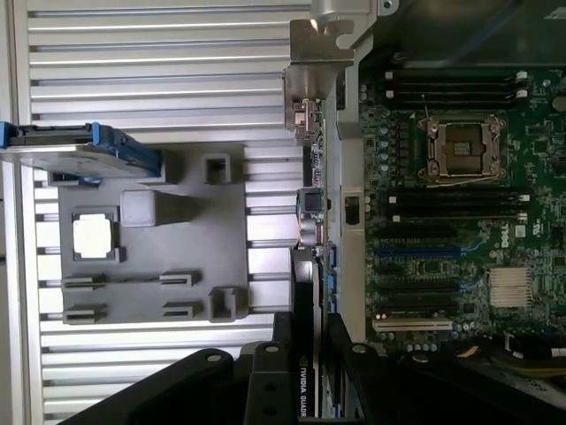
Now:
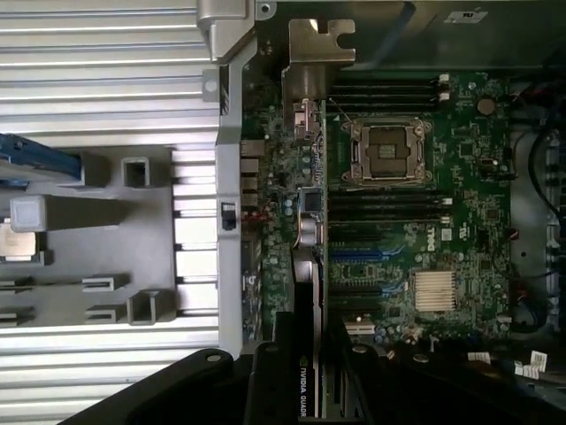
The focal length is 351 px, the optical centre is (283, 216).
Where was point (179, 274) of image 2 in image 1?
[251, 271]
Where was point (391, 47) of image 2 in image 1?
[477, 44]
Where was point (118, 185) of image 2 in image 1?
[193, 182]
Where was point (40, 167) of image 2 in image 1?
[131, 163]
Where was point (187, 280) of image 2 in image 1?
[258, 277]
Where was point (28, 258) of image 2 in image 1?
[103, 255]
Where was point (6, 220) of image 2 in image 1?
[83, 216]
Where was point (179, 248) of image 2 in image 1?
[251, 245]
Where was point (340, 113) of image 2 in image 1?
[415, 111]
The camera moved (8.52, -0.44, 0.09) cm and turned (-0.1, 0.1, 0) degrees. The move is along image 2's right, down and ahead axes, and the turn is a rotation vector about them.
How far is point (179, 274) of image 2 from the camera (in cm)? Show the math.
Match in image 1: (251, 271)
Lens distortion: small
With the camera's turn undone = (251, 271) rotated by (0.1, -0.1, 0) degrees = (250, 270)
Parallax in x = 250 - 179 = 71 px
Pixels from centre = 250 - 283 = -33 px
Depth = (focal length * move right - pixels from centre * move ahead) / parallax = (351 * 8.52 - (-33) * 0.09) / 71 = (2990.52 - (-2.97)) / 71 = 2993.49 / 71 = 42.2 cm
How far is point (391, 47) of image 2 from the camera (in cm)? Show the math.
Match in image 1: (477, 44)
Lens distortion: small
With the camera's turn undone = (477, 44) rotated by (0.1, -0.1, 0) degrees = (476, 43)
Parallax in x = 476 - 391 = 85 px
Pixels from centre = 476 - 283 = 193 px
Depth = (focal length * move right - pixels from centre * move ahead) / parallax = (351 * 8.52 - 193 * 0.09) / 85 = (2990.52 - 17.37) / 85 = 2973.15 / 85 = 35.0 cm
